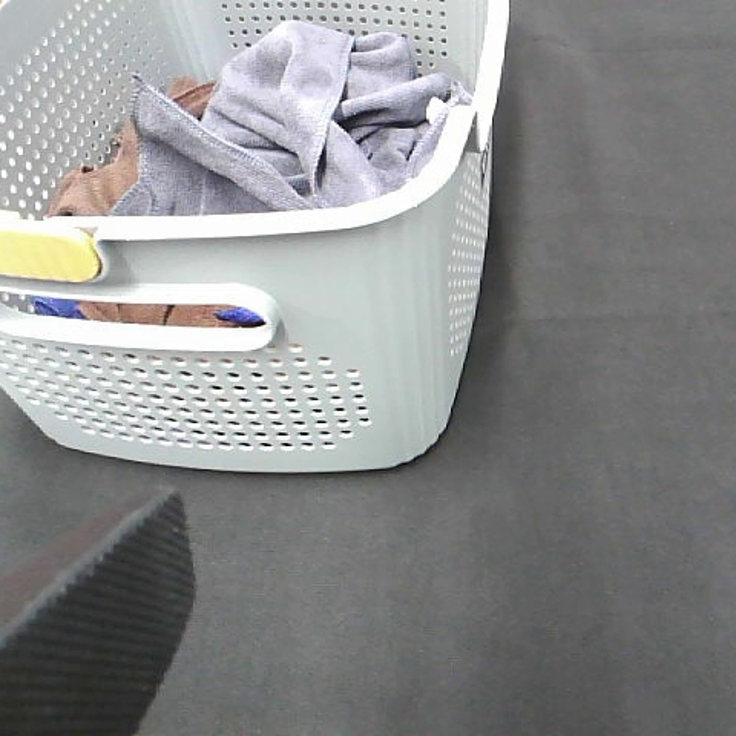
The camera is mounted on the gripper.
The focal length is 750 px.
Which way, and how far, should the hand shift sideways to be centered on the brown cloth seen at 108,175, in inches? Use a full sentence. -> With respect to the gripper tips, the lateral displacement of the brown cloth seen at 108,175 is 8.8 inches left.
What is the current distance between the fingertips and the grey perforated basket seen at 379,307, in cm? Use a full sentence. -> The grey perforated basket seen at 379,307 sits 18.4 centimetres from the gripper's fingertips.
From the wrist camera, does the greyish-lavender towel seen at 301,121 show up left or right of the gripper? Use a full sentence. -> From the hand's current position, the greyish-lavender towel seen at 301,121 is to the left.
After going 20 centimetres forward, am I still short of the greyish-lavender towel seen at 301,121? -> Yes
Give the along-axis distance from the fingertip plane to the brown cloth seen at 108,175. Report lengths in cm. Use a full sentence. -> Only counting the approach direction, the brown cloth seen at 108,175 is forward of the fingertip plane by 37.2 centimetres.
